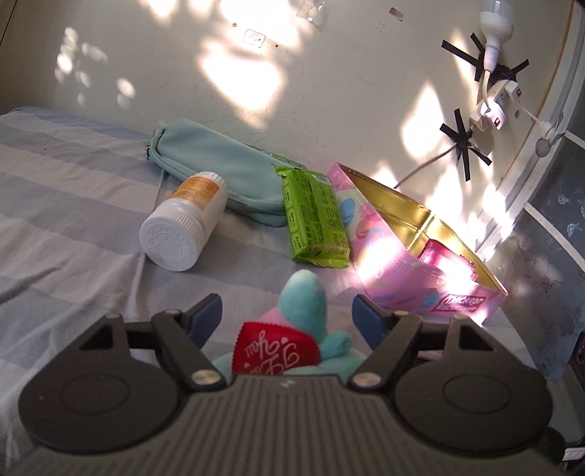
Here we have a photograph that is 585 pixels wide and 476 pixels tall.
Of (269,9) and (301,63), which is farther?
(301,63)

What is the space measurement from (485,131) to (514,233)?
320 mm

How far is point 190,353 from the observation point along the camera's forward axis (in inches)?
2.73

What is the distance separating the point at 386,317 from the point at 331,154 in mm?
439

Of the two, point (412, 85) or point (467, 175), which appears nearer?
point (412, 85)

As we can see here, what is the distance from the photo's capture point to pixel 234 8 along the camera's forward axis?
1.015 feet

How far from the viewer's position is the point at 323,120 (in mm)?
454

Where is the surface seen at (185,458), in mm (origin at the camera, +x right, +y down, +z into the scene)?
(-19, 41, 35)

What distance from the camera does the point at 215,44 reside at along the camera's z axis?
0.343 meters

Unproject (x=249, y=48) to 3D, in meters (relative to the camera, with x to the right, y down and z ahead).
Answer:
(-0.057, -0.296, 0.358)

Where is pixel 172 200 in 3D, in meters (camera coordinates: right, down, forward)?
(-0.089, -0.028, 0.201)

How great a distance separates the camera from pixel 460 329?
74 mm

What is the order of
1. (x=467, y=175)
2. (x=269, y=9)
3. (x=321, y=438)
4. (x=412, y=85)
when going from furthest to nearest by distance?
(x=467, y=175) → (x=412, y=85) → (x=269, y=9) → (x=321, y=438)

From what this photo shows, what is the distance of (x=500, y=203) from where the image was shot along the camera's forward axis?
61.0 centimetres

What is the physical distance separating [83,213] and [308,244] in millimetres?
225

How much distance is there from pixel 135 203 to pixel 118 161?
0.099 metres

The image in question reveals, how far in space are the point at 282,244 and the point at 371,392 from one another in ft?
0.835

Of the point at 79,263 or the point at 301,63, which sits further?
the point at 301,63

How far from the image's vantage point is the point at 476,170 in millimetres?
572

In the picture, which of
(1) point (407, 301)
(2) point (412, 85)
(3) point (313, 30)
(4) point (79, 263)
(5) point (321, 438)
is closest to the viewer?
(5) point (321, 438)

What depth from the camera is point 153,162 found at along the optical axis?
1.082 feet

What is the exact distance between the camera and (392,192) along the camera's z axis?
21.96 inches

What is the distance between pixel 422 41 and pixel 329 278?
470 mm
